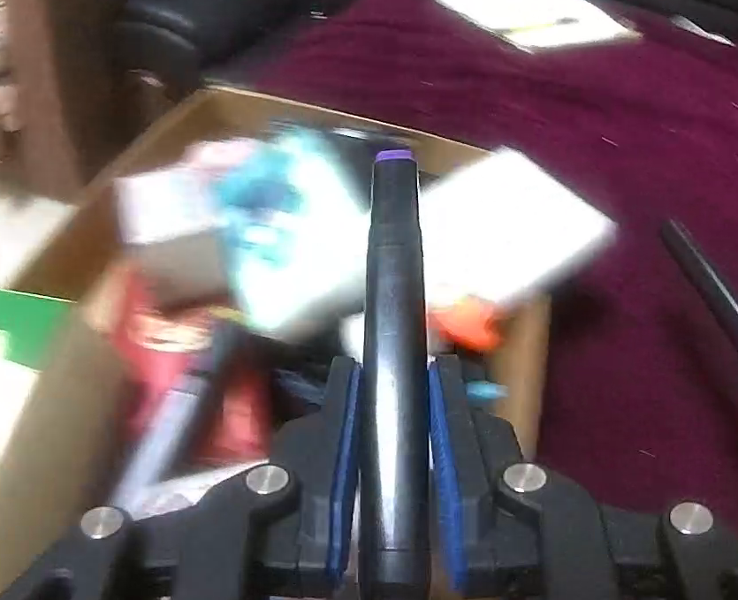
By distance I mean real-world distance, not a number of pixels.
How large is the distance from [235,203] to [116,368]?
0.083m

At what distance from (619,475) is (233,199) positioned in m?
0.200

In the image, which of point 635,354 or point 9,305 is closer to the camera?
point 9,305

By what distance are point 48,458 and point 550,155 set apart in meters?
0.348

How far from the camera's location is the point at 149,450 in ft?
0.525

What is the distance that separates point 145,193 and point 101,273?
0.071 meters

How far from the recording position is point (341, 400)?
10.5 cm

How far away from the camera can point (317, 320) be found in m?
0.195

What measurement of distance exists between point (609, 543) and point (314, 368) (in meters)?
0.147

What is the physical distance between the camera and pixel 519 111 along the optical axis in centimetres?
39.5

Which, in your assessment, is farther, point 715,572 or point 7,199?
point 7,199

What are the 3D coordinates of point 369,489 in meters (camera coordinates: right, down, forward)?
(0.000, 0.038, 0.105)

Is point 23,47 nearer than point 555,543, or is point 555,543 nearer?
point 555,543

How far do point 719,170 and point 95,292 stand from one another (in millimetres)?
447

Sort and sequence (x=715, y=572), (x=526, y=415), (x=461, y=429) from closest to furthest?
1. (x=715, y=572)
2. (x=461, y=429)
3. (x=526, y=415)

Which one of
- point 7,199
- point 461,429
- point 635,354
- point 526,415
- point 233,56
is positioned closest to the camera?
point 461,429

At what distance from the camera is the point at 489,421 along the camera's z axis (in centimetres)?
9.9

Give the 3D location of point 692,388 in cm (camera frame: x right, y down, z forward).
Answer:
(16.1, 4.9, 23.7)

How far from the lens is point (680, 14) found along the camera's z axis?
1161 millimetres

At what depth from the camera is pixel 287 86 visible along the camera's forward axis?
0.385m

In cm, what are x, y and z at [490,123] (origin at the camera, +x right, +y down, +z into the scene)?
(8.9, -12.9, 37.9)

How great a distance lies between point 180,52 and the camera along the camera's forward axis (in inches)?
43.51

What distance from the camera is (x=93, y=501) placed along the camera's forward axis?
15.5 centimetres
